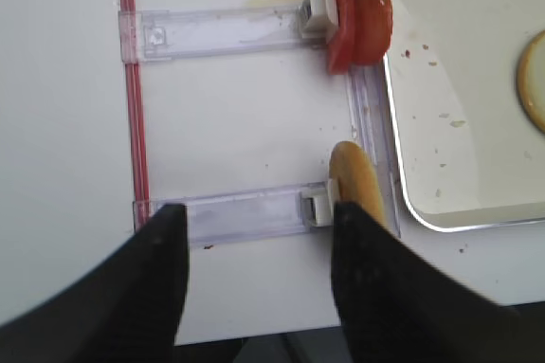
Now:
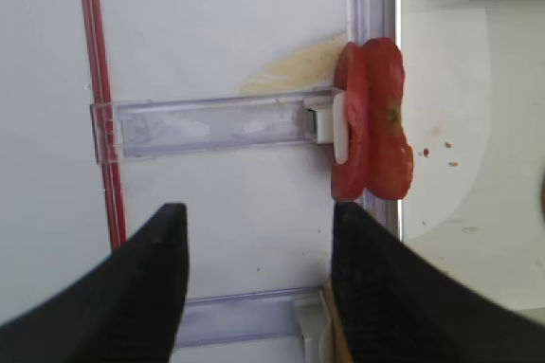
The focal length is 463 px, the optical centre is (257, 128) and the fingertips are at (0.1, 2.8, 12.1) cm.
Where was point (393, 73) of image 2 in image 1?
out of view
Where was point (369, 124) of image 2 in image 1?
out of view
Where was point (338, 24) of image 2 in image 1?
out of view
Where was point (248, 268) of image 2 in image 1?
[257, 164]
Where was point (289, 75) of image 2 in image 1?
out of view
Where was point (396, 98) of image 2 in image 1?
out of view
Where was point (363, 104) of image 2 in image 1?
out of view
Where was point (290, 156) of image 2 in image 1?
[290, 61]
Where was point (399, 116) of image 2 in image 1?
out of view
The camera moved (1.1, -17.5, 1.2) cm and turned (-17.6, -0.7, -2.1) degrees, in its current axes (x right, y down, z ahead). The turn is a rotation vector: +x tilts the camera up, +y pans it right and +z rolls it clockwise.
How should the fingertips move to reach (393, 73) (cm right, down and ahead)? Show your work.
Same point in image 1: out of view, so can't triangulate
Depth ≈ 24.7 cm
Right of the camera = (x - centre x) · depth / focal length = (393 - 257) · 24.7 / 463 = 7.3 cm
Down from the camera = (y - centre y) · depth / focal length = (73 - 128) · 24.7 / 463 = -2.9 cm
From the fingertips = (right, down, depth) - fingertips = (7.3, -2.9, 24.7) - (0.1, 2.8, 12.1) = (7.2, -5.7, 12.6) cm
Between the fingers? no
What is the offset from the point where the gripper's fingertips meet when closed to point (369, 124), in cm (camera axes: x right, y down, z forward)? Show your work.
Same point in image 1: out of view, so can't triangulate
Depth ≈ 25.6 cm
Right of the camera = (x - centre x) · depth / focal length = (369 - 257) · 25.6 / 463 = 6.2 cm
Down from the camera = (y - centre y) · depth / focal length = (124 - 128) · 25.6 / 463 = -0.2 cm
From the fingertips = (right, down, depth) - fingertips = (6.2, -0.2, 25.6) - (0.1, 2.8, 12.1) = (6.1, -3.0, 13.5) cm
Between the fingers? no
